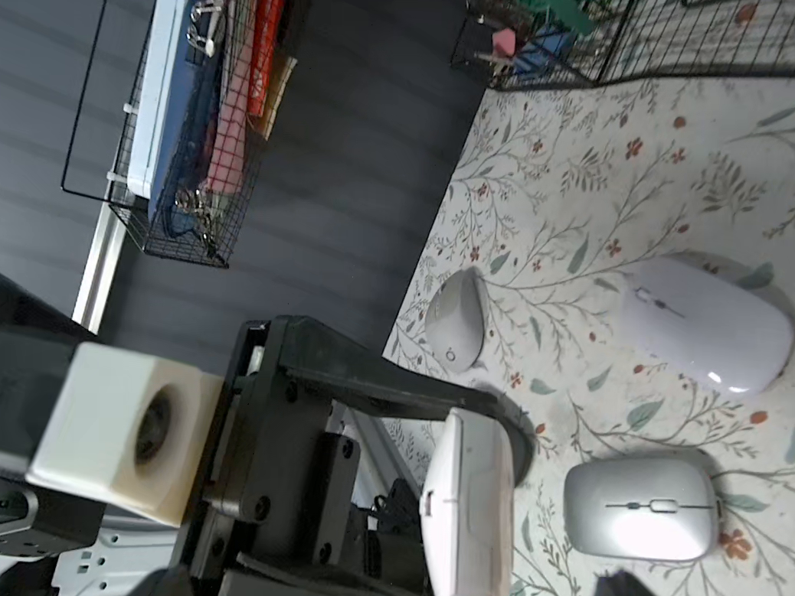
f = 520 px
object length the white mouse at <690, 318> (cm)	10.2
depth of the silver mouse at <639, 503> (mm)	313
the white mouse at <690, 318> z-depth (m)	0.313
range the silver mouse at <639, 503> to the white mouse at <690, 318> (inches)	4.3
